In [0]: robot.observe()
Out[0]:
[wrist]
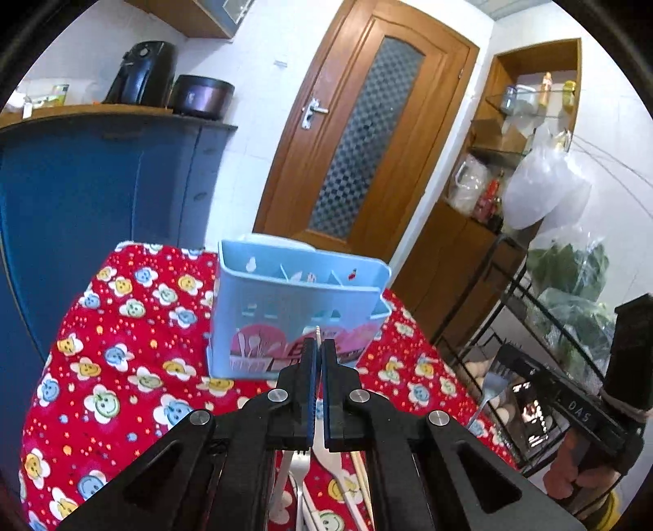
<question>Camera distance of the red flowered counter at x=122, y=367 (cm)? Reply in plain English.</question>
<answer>In camera coordinates, the red flowered counter at x=122, y=367 has a depth of 19.4 centimetres.</answer>
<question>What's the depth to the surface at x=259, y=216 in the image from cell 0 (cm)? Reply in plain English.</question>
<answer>The picture puts the surface at x=259, y=216 in the image from cell 0 at a depth of 138.6 centimetres.</answer>
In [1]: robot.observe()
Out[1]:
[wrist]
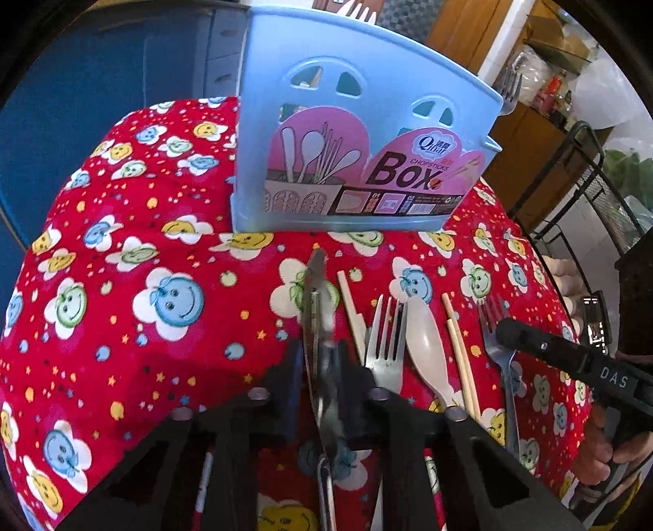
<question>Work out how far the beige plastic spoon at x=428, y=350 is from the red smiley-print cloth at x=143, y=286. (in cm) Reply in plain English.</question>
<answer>A straight line from the beige plastic spoon at x=428, y=350 to the red smiley-print cloth at x=143, y=286 would be 16.2 centimetres long.</answer>
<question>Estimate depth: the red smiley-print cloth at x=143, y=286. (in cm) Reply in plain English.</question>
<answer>The camera sees the red smiley-print cloth at x=143, y=286 at a depth of 10.8 centimetres.</answer>
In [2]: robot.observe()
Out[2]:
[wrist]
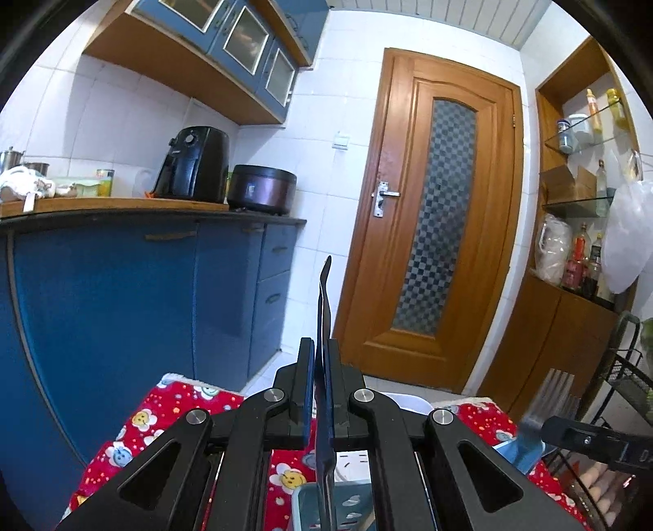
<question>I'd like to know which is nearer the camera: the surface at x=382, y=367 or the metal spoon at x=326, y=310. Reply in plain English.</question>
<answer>For the surface at x=382, y=367 versus the metal spoon at x=326, y=310, closer to the camera is the metal spoon at x=326, y=310.</answer>
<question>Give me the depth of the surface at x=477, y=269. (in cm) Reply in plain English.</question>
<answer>In this image, the depth of the surface at x=477, y=269 is roughly 112.7 centimetres.</answer>
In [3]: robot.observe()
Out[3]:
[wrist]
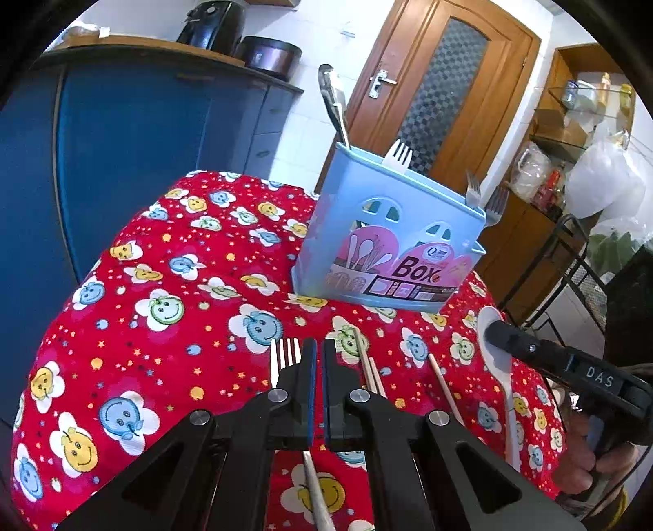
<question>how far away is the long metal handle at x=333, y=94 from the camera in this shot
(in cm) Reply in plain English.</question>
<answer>The distance from the camera to the long metal handle at x=333, y=94 is 19.3 centimetres.</answer>
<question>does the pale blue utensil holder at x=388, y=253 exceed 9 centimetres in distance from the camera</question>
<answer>Yes.</answer>
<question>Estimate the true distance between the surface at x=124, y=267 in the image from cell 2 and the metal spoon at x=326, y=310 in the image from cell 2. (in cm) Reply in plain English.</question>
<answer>The actual distance between the surface at x=124, y=267 in the image from cell 2 and the metal spoon at x=326, y=310 in the image from cell 2 is close to 44.7 centimetres.</answer>
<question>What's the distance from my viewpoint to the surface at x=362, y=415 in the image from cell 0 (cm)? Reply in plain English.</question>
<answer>The camera sees the surface at x=362, y=415 in the image from cell 0 at a depth of 7.1 centimetres.</answer>
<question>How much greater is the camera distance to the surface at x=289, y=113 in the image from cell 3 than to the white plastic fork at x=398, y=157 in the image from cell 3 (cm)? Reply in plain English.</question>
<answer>The surface at x=289, y=113 in the image from cell 3 is farther from the camera than the white plastic fork at x=398, y=157 in the image from cell 3 by 96.1 centimetres.</answer>
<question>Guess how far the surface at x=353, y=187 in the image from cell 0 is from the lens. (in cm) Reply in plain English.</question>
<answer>The depth of the surface at x=353, y=187 in the image from cell 0 is 133.8 centimetres.</answer>
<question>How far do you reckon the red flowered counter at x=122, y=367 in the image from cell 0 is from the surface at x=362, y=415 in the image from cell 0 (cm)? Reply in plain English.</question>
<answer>Straight-line distance, the red flowered counter at x=122, y=367 in the image from cell 0 to the surface at x=362, y=415 in the image from cell 0: 26.1 centimetres.</answer>
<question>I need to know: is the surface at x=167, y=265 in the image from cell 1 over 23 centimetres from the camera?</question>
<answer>No.</answer>
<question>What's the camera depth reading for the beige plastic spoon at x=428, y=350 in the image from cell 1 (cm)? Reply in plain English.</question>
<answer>The camera is separated from the beige plastic spoon at x=428, y=350 in the image from cell 1 by 13.3 centimetres.</answer>
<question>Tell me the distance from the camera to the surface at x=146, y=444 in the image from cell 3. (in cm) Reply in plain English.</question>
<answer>The surface at x=146, y=444 in the image from cell 3 sits 9.2 centimetres from the camera.</answer>
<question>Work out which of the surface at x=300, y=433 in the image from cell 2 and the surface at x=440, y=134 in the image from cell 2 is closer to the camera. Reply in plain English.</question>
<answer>Of the surface at x=300, y=433 in the image from cell 2 and the surface at x=440, y=134 in the image from cell 2, the shallower in depth is the surface at x=300, y=433 in the image from cell 2.</answer>
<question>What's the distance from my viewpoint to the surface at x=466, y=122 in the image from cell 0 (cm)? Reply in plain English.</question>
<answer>The distance from the camera to the surface at x=466, y=122 in the image from cell 0 is 107.8 centimetres.</answer>
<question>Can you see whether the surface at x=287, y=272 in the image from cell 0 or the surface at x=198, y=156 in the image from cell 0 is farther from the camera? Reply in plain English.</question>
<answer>Checking the surface at x=287, y=272 in the image from cell 0 against the surface at x=198, y=156 in the image from cell 0, the farther from the camera turns out to be the surface at x=198, y=156 in the image from cell 0.</answer>
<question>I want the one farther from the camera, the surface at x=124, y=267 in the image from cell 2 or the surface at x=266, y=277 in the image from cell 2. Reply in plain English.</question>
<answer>As for the surface at x=124, y=267 in the image from cell 2 and the surface at x=266, y=277 in the image from cell 2, the farther away is the surface at x=266, y=277 in the image from cell 2.</answer>
